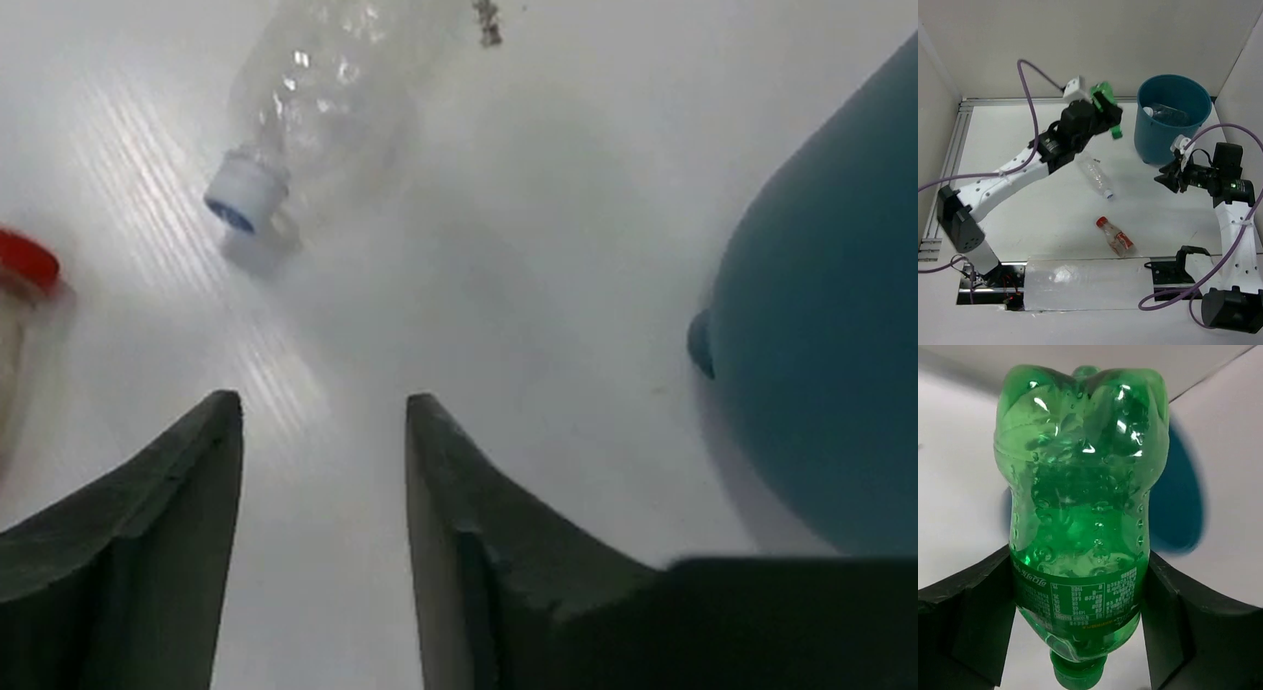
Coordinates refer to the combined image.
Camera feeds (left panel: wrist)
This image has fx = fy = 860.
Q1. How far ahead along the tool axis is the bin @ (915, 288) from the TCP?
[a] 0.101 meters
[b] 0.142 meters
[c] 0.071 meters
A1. c

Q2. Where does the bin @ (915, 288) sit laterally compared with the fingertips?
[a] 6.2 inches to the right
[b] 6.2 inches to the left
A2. a

